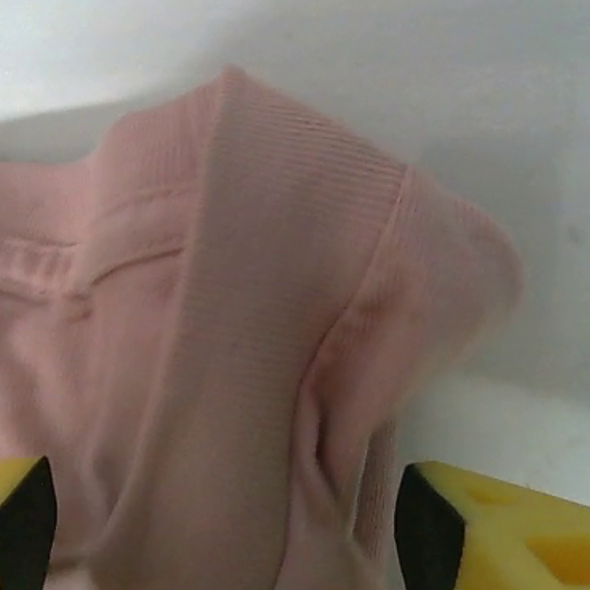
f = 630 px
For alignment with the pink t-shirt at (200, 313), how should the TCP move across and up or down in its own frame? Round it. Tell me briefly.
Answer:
Move 0 in to the left and 1 in up.
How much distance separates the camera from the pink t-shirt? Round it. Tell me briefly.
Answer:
I'd estimate 3 in.
